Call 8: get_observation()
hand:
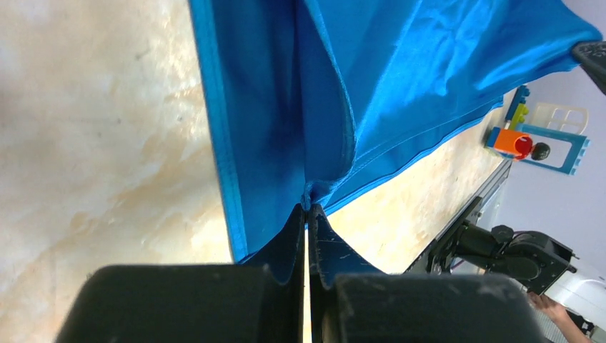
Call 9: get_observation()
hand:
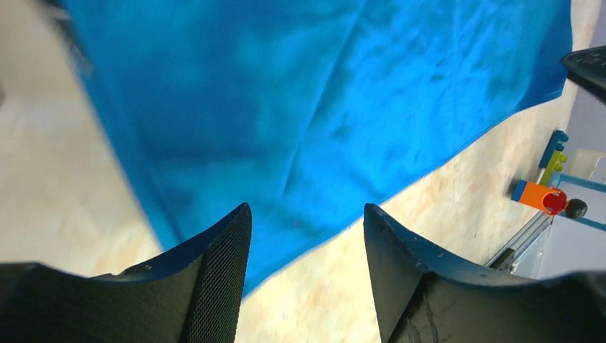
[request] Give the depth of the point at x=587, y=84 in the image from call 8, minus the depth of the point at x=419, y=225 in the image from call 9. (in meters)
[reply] 0.25 metres
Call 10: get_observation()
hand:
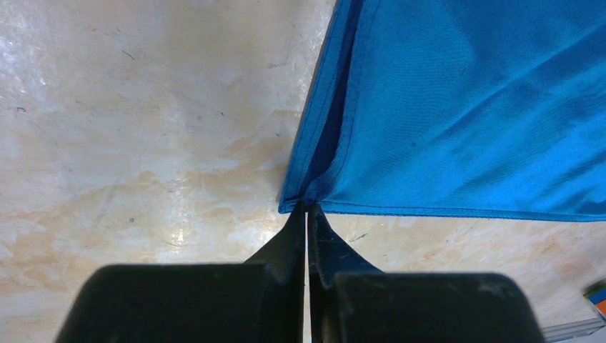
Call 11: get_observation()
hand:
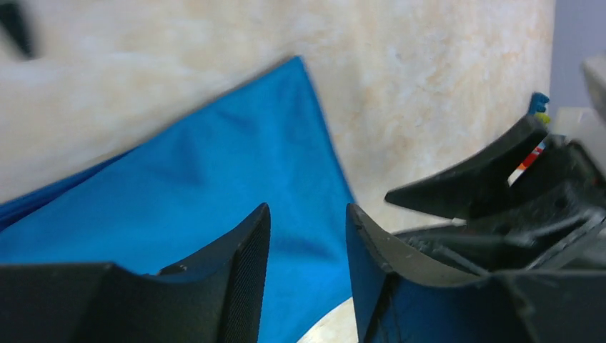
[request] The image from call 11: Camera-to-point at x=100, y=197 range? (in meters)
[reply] 0.19 metres
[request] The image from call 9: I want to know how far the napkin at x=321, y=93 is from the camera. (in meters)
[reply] 0.19 metres
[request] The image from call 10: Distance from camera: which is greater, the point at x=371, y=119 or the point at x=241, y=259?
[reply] The point at x=241, y=259
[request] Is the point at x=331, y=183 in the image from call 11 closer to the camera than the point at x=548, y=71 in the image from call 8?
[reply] Yep
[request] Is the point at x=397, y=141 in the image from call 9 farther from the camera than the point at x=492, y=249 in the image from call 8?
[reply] Nope
